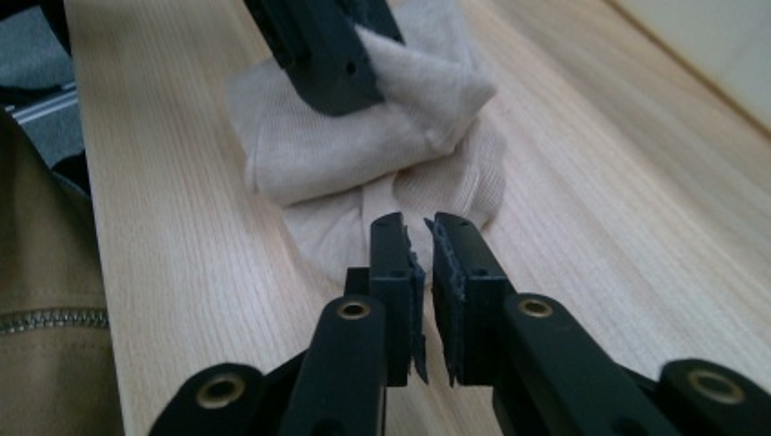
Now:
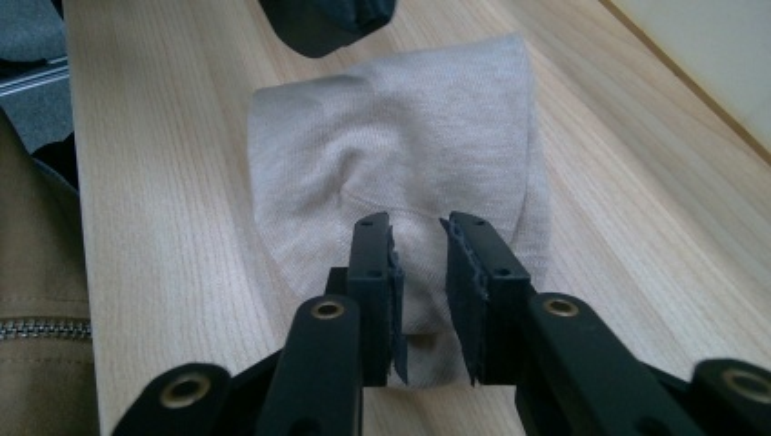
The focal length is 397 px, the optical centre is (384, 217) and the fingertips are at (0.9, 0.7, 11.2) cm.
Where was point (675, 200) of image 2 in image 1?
[651, 160]
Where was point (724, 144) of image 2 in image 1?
[699, 103]
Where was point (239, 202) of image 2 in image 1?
[235, 191]
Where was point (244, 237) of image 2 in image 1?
[242, 222]
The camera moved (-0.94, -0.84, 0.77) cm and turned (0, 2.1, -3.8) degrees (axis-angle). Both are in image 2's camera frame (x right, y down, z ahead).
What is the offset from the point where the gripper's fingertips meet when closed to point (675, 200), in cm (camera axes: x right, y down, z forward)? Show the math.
Same point in image 1: (651, 160)
Lens distortion: small
Without the rotation = (651, 160) rotated by (0, -2.1, 3.8) degrees = (633, 178)
Disparity in x = 633 - 675 = -42 px
Pixels from centre = 633 - 384 = 249 px
Depth = (focal length * move right - pixels from centre * move ahead) / disparity = (397 * (-0.94) - 249 * 0.77) / (-42) = (-373.18 - 191.73) / (-42) = -564.91 / (-42) = 13.5 cm
Right of the camera = (x - centre x) * depth / focal length = (675 - 384) * 13.5 / 397 = 9.9 cm
Down from the camera = (y - centre y) * depth / focal length = (200 - 217) * 13.5 / 397 = -0.6 cm
From the fingertips = (right, down, depth) - fingertips = (9.9, -0.6, 13.5) - (0.9, 0.7, 11.2) = (9.0, -1.3, 2.3) cm
If I closed now, would that point be between the fingertips? no
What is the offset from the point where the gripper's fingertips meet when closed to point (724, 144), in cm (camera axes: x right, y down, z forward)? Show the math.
Same point in image 1: (699, 103)
Lens distortion: small
Without the rotation = (699, 103) rotated by (0, -2.1, 3.8) degrees = (683, 126)
Disparity in x = 683 - 724 = -41 px
Pixels from centre = 683 - 384 = 299 px
Depth = (focal length * move right - pixels from centre * move ahead) / disparity = (397 * (-0.94) - 299 * 0.77) / (-41) = (-373.18 - 230.23) / (-41) = -603.41 / (-41) = 14.7 cm
Right of the camera = (x - centre x) * depth / focal length = (724 - 384) * 14.7 / 397 = 12.6 cm
Down from the camera = (y - centre y) * depth / focal length = (144 - 217) * 14.7 / 397 = -2.7 cm
From the fingertips = (right, down, depth) - fingertips = (12.6, -2.7, 14.7) - (0.9, 0.7, 11.2) = (11.7, -3.4, 3.5) cm
If I closed now, would that point be between the fingertips? no
